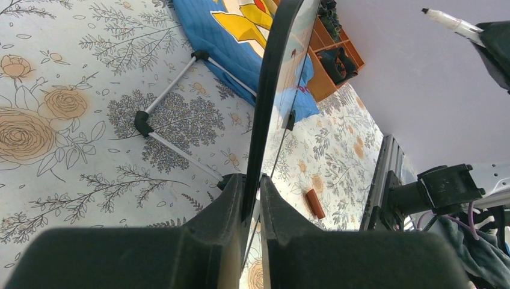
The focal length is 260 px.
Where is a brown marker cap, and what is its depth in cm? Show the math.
Location: (312, 198)
Edge pixels: (309, 191), (321, 218)
Apparent span = sqrt((321 - 309)^2 + (218 - 191)^2) = 30 px
Actual span: about 4.2 cm
Distance from the camera = focal length * actual span / apparent span = 260 * 4.2 / 30 = 36.4 cm
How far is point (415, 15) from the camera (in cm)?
67.2
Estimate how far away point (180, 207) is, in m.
0.234
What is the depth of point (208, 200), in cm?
25.7
